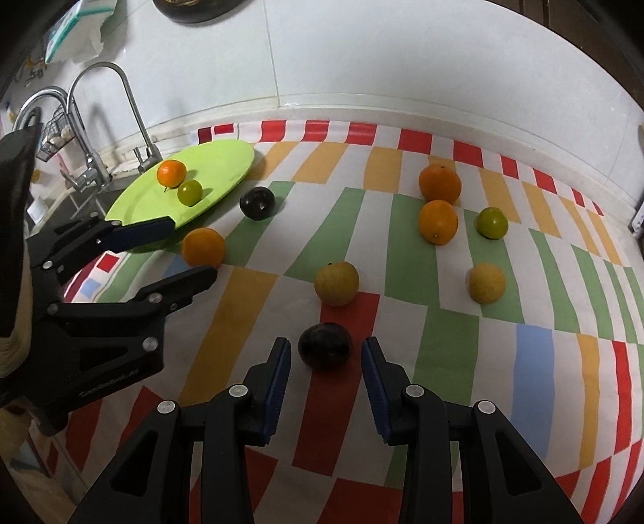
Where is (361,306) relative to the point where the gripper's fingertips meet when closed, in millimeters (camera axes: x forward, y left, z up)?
(23, -21, 18)

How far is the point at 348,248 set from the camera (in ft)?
0.601

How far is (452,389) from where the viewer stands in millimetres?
116

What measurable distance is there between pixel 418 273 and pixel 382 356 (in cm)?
8.6

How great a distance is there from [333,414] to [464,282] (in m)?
0.124

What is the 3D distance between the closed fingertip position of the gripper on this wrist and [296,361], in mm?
21

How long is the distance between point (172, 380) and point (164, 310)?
55 mm

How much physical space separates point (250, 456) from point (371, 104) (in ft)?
1.299

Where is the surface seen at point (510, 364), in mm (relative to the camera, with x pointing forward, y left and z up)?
(118, -117, -55)

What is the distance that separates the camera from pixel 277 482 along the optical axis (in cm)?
9.3

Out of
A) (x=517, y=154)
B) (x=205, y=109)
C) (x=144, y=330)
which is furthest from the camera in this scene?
(x=205, y=109)

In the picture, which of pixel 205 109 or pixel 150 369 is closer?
pixel 150 369

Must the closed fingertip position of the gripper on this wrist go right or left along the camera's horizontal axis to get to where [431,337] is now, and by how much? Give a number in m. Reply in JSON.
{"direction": "right", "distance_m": 0.062}

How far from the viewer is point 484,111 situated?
0.232m

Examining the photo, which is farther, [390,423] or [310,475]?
[310,475]

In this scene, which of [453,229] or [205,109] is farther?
[205,109]

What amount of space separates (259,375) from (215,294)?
3.87 inches

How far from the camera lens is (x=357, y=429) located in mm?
109

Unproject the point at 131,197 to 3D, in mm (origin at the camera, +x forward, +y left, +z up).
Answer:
(258, 277, 113)

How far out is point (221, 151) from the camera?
0.954ft

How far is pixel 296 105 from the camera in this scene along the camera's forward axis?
0.308m

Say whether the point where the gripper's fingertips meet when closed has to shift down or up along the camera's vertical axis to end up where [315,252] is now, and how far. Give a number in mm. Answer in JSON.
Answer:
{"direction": "up", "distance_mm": 55}

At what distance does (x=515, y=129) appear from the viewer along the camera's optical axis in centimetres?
23.0

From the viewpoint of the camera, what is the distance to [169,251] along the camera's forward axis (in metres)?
0.199

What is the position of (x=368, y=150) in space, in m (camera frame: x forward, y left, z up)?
(0.282, -0.053, 0.160)

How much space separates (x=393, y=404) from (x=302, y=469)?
0.228 ft

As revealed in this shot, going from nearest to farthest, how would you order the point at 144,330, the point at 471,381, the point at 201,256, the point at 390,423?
the point at 390,423, the point at 144,330, the point at 471,381, the point at 201,256
